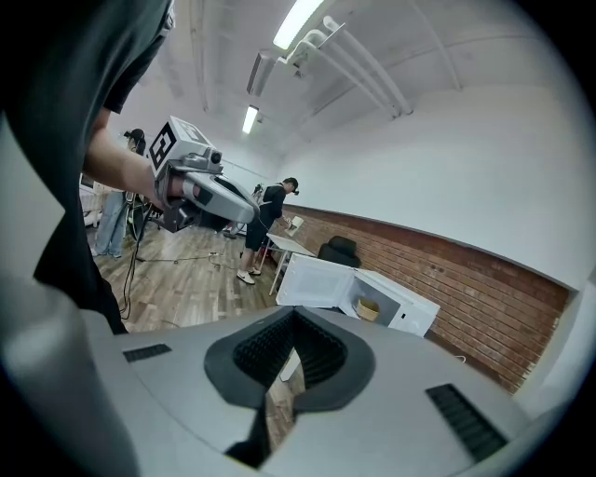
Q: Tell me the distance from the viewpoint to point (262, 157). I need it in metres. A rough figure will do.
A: The depth is 3.94 metres.
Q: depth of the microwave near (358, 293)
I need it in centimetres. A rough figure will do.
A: Approximately 81 centimetres.
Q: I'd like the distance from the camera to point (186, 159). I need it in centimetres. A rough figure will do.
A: Looks like 16 centimetres.
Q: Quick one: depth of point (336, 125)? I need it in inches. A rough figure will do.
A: Approximately 86 inches.
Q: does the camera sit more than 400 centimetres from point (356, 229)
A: No.
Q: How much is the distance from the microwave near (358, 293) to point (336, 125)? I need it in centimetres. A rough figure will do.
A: That's roughly 284 centimetres.
